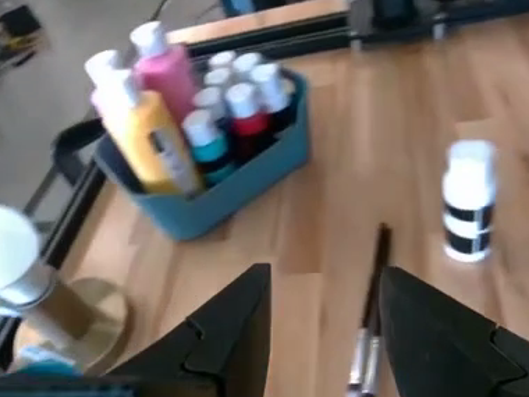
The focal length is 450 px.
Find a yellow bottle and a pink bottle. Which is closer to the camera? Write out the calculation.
Yellow bottle: at (139, 126), depth ~ 35.7 cm
Pink bottle: at (162, 67), depth ~ 40.0 cm
Depths: 35.7 < 40.0
Closer: yellow bottle
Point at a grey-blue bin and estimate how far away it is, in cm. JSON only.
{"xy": [183, 216], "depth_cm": 40.8}
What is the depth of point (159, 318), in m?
0.388
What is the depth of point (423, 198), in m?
0.405
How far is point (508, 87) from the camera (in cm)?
47.9
